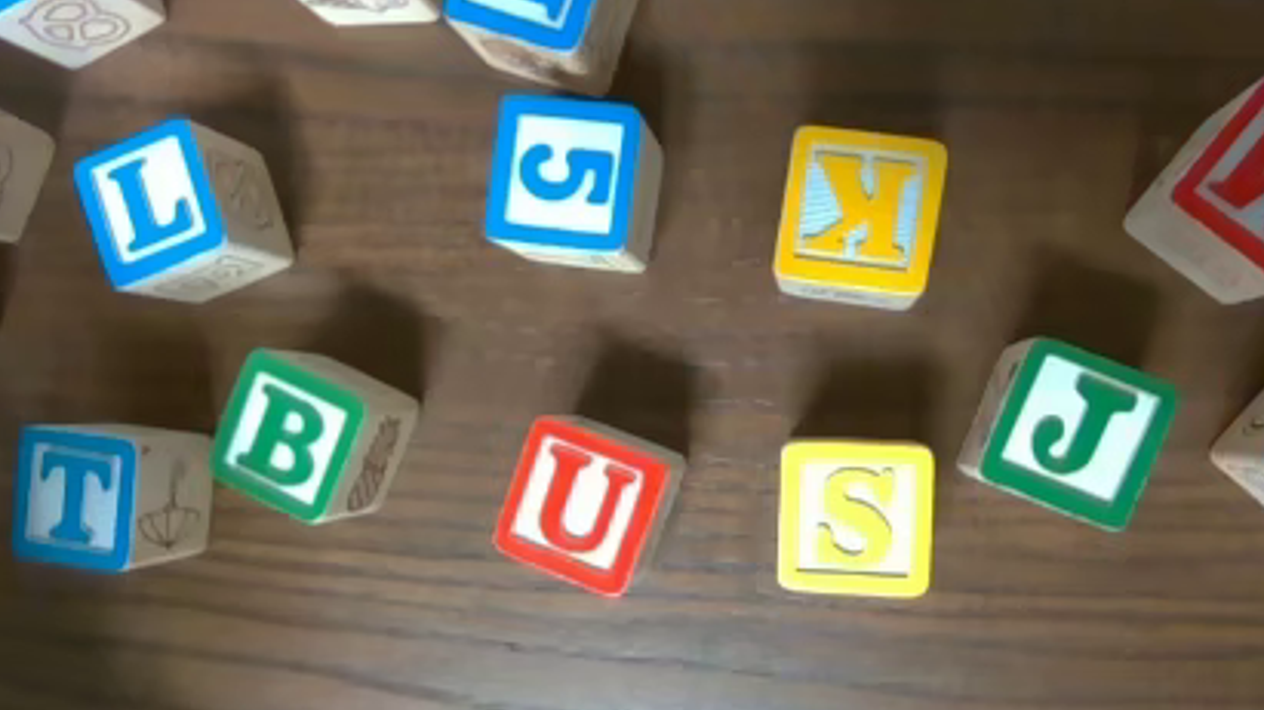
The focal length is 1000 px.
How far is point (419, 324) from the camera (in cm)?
24.1
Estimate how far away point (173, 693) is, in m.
0.256
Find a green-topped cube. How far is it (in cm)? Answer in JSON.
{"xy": [1068, 431], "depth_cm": 19.1}
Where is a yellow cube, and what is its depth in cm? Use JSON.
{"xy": [856, 487], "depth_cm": 19.8}
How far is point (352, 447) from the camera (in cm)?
21.4
